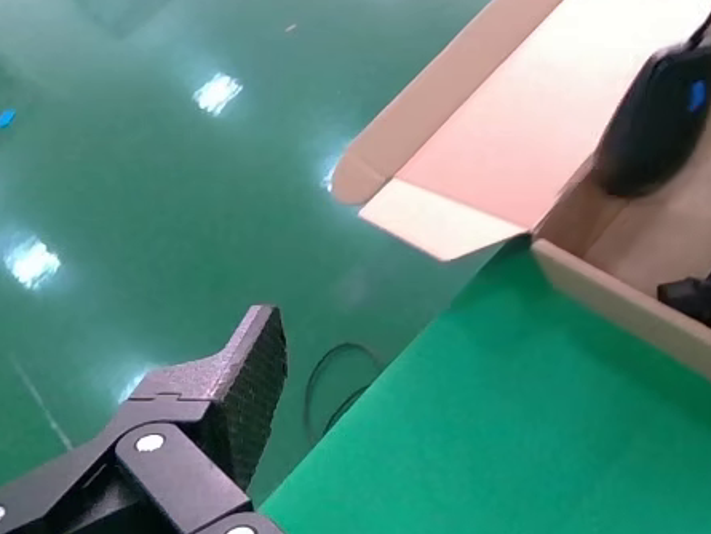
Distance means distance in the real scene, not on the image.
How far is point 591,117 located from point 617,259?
0.10m

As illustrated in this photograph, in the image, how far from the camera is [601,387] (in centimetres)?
37.3

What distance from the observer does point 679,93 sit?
0.38 metres

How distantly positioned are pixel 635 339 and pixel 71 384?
1.01 metres

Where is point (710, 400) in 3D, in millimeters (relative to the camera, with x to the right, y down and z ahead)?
(187, 71, 342)

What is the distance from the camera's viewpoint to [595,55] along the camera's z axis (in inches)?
18.59

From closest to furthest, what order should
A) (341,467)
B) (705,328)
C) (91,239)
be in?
(705,328)
(341,467)
(91,239)

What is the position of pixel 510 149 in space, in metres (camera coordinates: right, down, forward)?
(0.104, -0.078, 0.457)

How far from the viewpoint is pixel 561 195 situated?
382 mm

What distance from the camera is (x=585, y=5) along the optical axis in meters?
0.51

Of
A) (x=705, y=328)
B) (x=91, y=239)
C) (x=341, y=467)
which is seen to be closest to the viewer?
(x=705, y=328)

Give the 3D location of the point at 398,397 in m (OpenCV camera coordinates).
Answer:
(0.028, 0.081, 0.428)

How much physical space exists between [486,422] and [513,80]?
0.25m

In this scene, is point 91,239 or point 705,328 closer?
point 705,328

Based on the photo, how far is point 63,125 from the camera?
4.988ft

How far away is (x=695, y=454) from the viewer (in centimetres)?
33.3

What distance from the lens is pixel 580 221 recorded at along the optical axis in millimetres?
397

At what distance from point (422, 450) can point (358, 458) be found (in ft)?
0.14

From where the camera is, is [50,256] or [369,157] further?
[50,256]

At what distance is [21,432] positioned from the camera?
1170 millimetres

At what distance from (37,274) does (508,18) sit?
3.485 ft

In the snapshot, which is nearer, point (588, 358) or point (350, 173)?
point (588, 358)

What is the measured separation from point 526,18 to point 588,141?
15.7 cm
